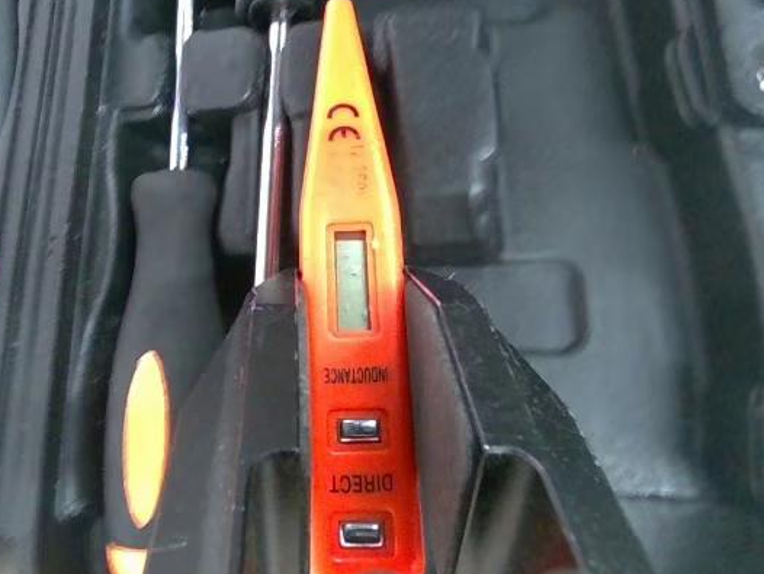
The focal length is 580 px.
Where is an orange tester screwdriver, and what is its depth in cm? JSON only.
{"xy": [343, 185], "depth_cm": 9.7}
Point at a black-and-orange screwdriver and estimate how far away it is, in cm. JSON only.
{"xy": [150, 388], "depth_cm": 11.2}
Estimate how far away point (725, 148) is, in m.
0.100
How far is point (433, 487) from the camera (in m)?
0.074
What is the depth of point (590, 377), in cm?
10.9
